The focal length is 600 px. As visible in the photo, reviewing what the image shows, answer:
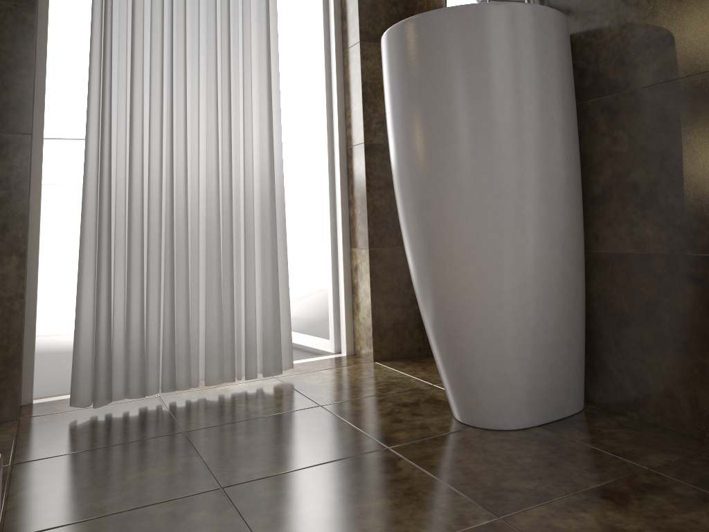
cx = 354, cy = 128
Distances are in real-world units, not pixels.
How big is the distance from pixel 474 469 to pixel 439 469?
63 mm

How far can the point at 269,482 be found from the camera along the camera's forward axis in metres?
1.06

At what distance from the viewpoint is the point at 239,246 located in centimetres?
175

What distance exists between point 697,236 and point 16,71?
1678 millimetres

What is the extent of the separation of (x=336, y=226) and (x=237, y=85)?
0.66m

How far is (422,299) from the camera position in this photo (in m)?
1.36

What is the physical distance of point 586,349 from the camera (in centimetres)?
142

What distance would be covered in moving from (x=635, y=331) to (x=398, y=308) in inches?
33.5

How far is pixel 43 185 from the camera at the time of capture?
3771 mm

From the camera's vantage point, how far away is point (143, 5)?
67.9 inches

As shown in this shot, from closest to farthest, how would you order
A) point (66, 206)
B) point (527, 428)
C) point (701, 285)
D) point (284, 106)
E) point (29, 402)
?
point (701, 285), point (527, 428), point (29, 402), point (284, 106), point (66, 206)

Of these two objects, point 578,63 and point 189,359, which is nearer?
point 578,63

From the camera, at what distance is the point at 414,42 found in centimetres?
134

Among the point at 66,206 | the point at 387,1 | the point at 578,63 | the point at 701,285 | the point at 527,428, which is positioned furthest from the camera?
the point at 66,206

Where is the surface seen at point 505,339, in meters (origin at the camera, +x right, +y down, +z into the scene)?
(0.31, 0.44, 1.24)

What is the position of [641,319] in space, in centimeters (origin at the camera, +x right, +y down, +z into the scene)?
(62, 41, 130)

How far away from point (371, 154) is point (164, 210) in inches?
27.8

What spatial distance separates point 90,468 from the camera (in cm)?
115

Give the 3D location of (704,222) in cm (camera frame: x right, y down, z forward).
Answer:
(69, 19, 118)

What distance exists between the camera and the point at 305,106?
7.75ft

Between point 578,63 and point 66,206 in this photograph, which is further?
point 66,206

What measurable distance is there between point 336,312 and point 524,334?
3.24ft

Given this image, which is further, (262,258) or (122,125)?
(262,258)
